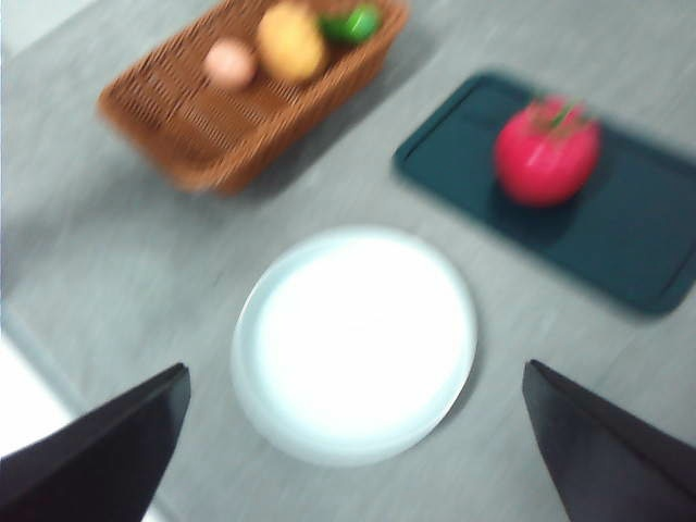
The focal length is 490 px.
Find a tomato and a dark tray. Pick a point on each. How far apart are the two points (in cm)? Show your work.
Tomato: pixel (546, 150), depth ~ 37.2 cm
Dark tray: pixel (642, 250), depth ~ 38.9 cm
Difference across the image ~ 11.1 cm
Depth difference = 38.9 - 37.2 = 1.7 cm
Straight-line distance = sqrt(difference across the image**2 + depth difference**2) = sqrt(11.1**2 + 1.7**2) = 11.2 cm
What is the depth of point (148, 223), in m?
0.485
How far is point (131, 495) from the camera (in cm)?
9.7
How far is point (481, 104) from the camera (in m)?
0.486
